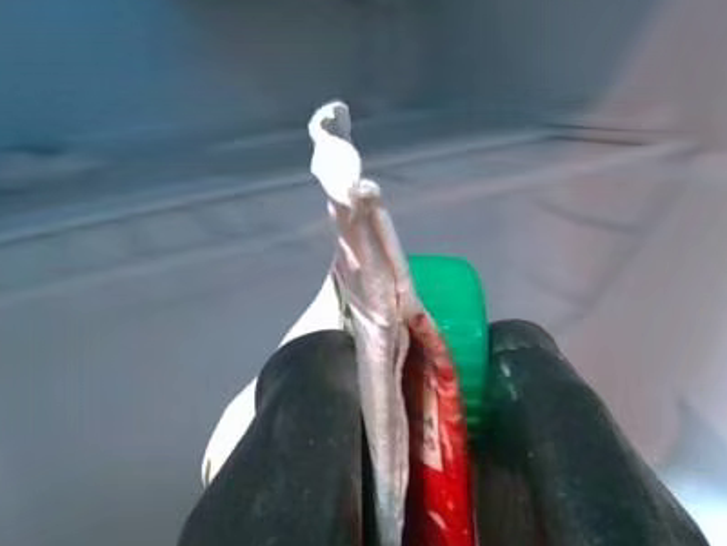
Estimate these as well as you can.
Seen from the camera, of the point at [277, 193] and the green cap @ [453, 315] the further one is the point at [277, 193].
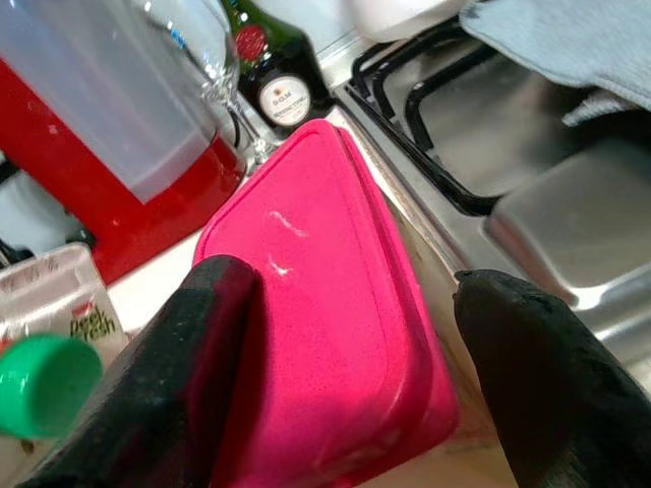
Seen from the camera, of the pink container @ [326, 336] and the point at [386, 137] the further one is the point at [386, 137].
